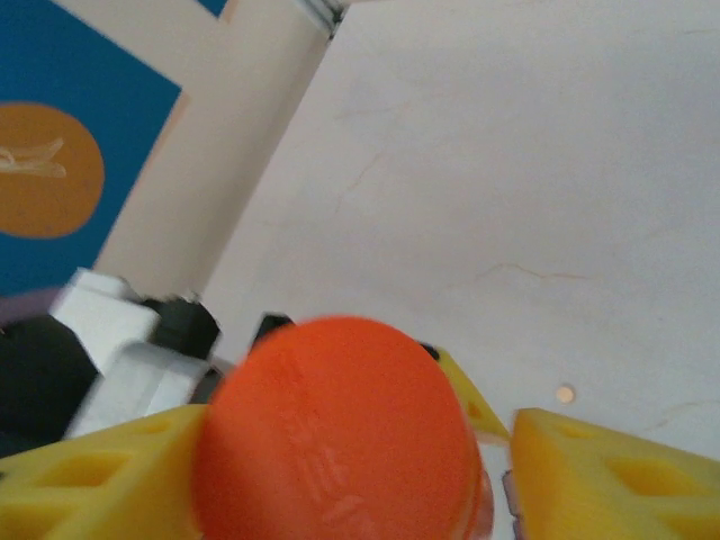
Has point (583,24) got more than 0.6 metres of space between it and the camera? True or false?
false

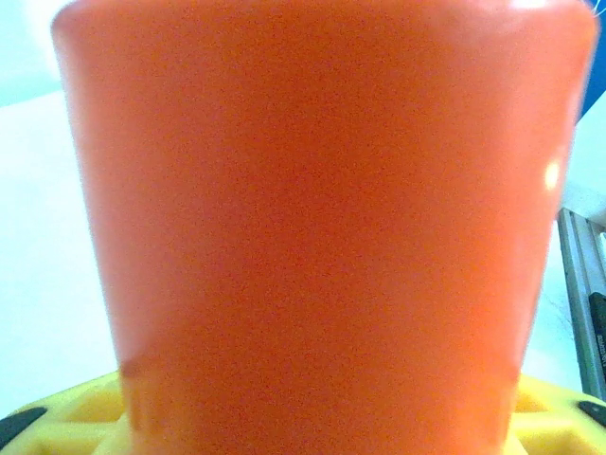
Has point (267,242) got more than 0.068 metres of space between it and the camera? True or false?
false

